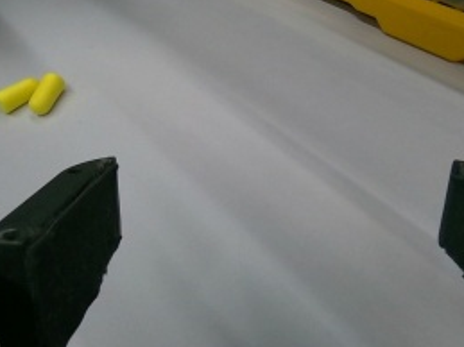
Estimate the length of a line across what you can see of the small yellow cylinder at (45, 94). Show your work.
Physical size ≈ 2.4 cm
Edges: (34, 112), (58, 76)
Size in the image = √((58 − 34)² + (112 − 76)²) = 43 px
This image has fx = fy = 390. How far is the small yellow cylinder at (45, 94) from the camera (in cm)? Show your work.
Depth = focal length × physical size / size in the image = 390 × 2.4 / 43 = 21.8 cm
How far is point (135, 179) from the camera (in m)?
0.182
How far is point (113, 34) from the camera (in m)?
0.269
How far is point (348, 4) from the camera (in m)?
0.287
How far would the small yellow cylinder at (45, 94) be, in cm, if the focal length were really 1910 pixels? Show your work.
Depth = focal length × physical size / size in the image = 1910 × 2.4 / 43 = 106.6 cm
